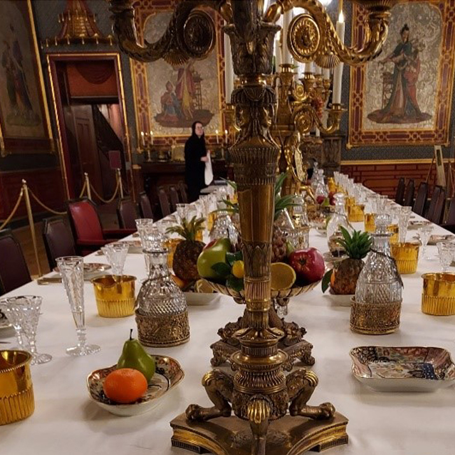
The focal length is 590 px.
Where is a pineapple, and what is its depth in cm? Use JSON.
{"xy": [350, 263], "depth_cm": 151.7}
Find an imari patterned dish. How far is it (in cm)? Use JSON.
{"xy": [404, 368], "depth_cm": 115.2}
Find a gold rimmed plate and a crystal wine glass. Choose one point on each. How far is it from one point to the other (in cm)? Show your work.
Gold rimmed plate: at (149, 396), depth: about 107.1 cm
Crystal wine glass: at (76, 301), depth: about 131.4 cm
Difference in the image plane: about 25.8 cm
Depth difference = 131.4 - 107.1 = 24.3 cm
Straight-line distance = sqrt(difference in the image plane^2 + depth difference^2) = sqrt(25.8^2 + 24.3^2) = 35.4 cm
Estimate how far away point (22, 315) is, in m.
1.202
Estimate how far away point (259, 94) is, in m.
0.841
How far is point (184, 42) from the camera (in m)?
0.922
